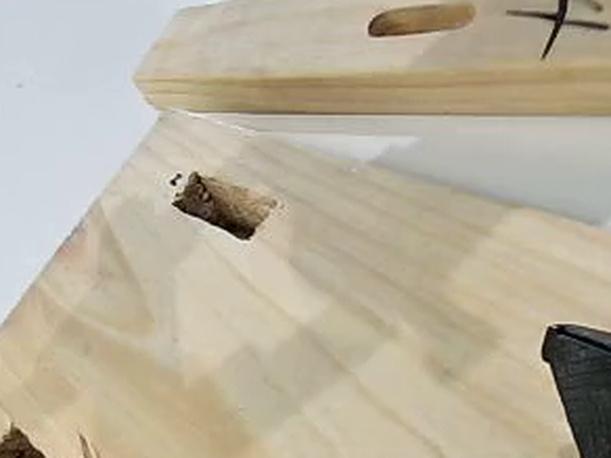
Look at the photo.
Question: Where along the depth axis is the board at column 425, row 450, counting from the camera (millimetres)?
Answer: 118

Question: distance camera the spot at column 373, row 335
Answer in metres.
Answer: 0.136

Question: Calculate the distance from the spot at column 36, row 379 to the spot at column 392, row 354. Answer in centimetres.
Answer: 10.3

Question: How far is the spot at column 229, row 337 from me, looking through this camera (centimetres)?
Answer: 15.1

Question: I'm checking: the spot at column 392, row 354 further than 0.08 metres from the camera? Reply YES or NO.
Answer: YES

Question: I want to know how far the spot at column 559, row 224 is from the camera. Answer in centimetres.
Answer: 13.5

